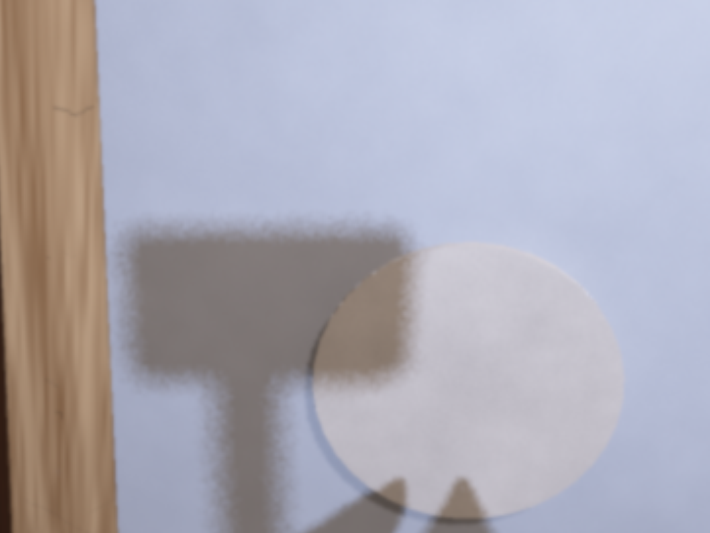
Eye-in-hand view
The camera sees the coaster @ (467, 381) at a depth of 17.9 cm.
The segment joining the coaster @ (467, 381) and pixel (16, 6) has a length of 16.7 cm.
Along the camera's viewing axis, pixel (157, 173) is 17.9 cm out.
Pixel (20, 388) is at a depth of 21.5 cm.
The scene depth at pixel (134, 167) is 18.0 cm.
Straight-line distance, pixel (14, 191) to pixel (310, 285): 9.4 cm.
Seen from the camera, pixel (30, 26) lies at a depth of 17.4 cm.
The distance from the camera to pixel (14, 191) comes out to 19.1 cm.
